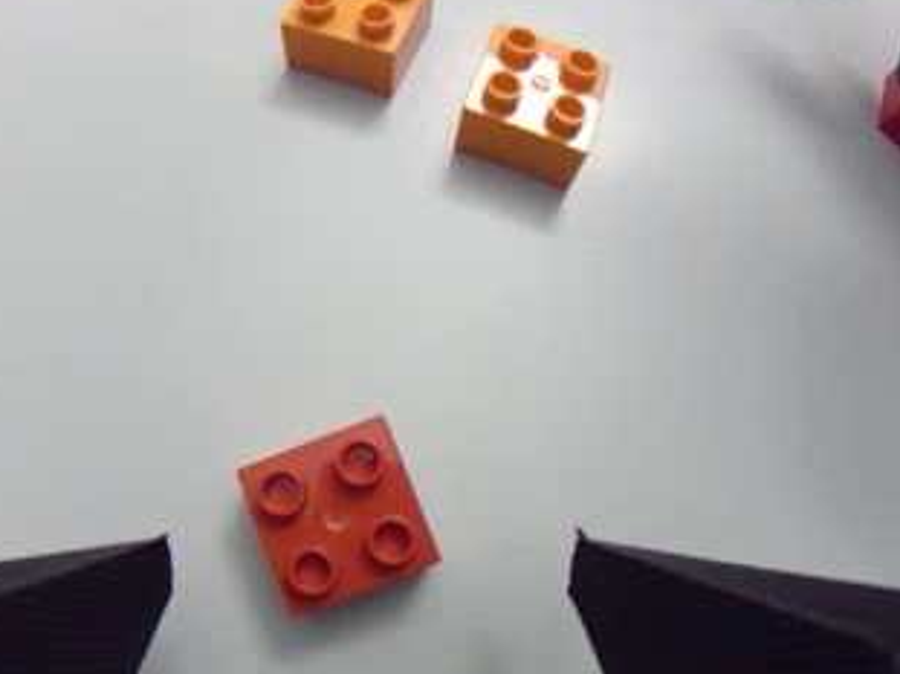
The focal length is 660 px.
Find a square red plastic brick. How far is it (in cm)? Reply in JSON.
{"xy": [334, 510], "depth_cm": 12.4}
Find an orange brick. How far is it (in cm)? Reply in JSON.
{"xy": [354, 18], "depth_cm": 14.7}
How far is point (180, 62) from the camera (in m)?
0.167
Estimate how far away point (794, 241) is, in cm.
15.5
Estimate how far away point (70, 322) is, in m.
0.152
